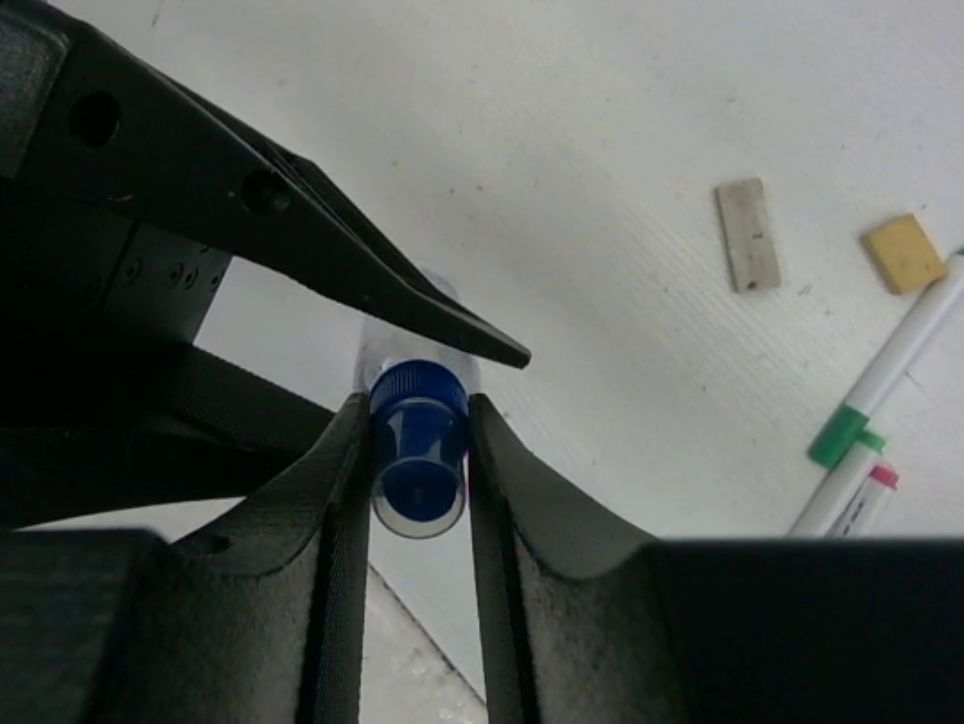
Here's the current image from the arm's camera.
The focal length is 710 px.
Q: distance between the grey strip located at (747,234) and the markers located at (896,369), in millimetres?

94 mm

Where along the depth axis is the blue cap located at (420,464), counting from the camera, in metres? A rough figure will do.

0.13 m

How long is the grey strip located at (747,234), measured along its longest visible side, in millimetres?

53 mm

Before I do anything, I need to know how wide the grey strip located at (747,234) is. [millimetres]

20 mm

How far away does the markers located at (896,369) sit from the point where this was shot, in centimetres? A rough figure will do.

33 cm

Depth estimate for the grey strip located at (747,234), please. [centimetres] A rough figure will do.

34 cm

